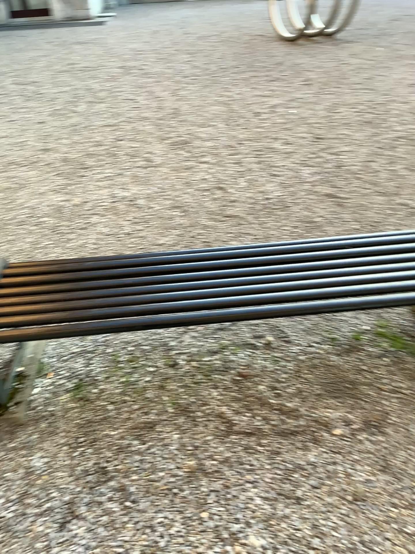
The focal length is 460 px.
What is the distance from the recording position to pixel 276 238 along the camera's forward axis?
10.1ft

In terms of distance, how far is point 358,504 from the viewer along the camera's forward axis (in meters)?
1.53

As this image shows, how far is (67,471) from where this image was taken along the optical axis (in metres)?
1.69

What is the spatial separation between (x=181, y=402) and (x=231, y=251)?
702 millimetres

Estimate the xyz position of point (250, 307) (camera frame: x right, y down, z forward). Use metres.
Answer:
(0.16, 0.13, 1.70)

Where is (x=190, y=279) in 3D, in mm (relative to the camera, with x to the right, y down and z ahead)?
(-67, 33, 1871)

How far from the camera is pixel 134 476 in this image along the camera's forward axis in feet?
5.43

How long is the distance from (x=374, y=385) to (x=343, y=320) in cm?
45

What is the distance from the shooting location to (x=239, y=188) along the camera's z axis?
374 centimetres

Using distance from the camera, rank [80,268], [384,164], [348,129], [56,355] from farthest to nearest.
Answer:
[348,129], [384,164], [56,355], [80,268]

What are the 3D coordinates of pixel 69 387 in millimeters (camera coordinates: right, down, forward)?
(-608, 514, 2023)

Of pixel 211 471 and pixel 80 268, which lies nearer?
pixel 211 471

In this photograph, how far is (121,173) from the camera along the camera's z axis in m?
4.11

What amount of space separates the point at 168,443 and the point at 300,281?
813 millimetres

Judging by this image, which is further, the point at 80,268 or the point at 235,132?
the point at 235,132

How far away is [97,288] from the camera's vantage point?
184cm

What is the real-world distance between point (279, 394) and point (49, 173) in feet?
10.4

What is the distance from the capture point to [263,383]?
1999 mm

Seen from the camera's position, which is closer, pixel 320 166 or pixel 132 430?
pixel 132 430

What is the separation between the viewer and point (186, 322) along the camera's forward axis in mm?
1652

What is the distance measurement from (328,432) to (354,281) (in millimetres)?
597

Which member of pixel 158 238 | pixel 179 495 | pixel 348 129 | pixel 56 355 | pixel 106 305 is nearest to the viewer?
pixel 179 495

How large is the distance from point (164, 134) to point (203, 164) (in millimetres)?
1002
